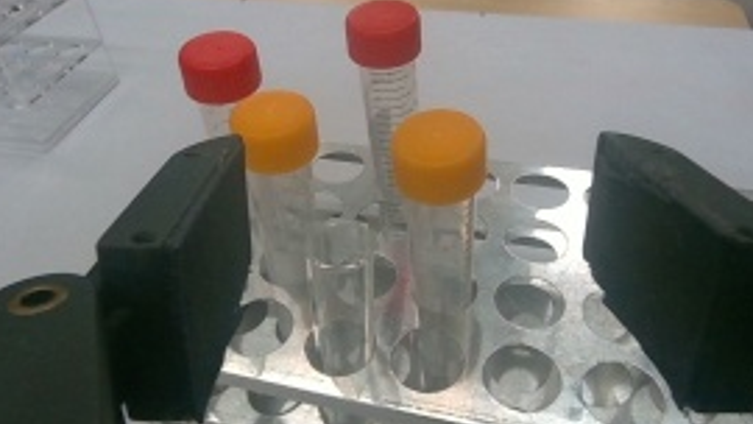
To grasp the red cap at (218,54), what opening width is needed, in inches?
0.8 in
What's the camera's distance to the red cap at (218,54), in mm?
159 mm
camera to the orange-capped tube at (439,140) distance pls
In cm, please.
13.0 cm
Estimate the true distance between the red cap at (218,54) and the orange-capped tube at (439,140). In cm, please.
6.7 cm
